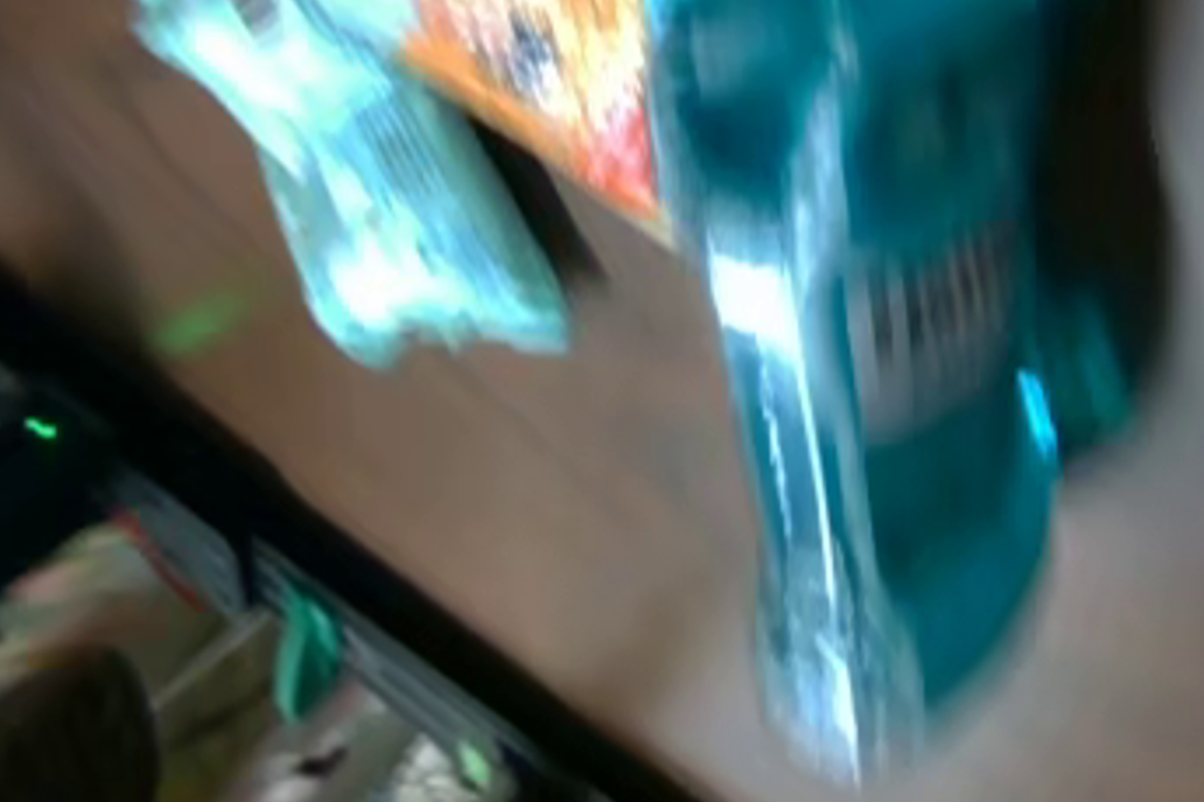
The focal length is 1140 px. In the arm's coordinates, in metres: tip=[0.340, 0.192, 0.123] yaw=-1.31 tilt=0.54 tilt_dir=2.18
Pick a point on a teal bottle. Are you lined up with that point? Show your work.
Teal bottle: pixel (883, 327)
Where the gripper would land: (1030, 191)
Error right in the picture ≈ -0.011 m
Error up in the picture ≈ -0.011 m
Picture right, in the arm's axes = (cos(yaw), sin(yaw)) = (cos(-1.31), sin(-1.31)) = (0.258, -0.966)
Picture up, in the arm's axes = (-sin(yaw), cos(yaw)) = (0.966, 0.258)
Move = error right * picture right + error up * picture up = -0.011 * (0.258, -0.966) + (-0.011) * (0.966, 0.258) = (-0.013, 0.008) m
New position = tip + move = (0.340, 0.192) + (-0.013, 0.008) = (0.327, 0.200) m
Length of the move = sqrt((-0.013)^2 + 0.008^2) = 0.015 m
Lined up (within 0.02 m)? 0.015 < 0.02, so yes
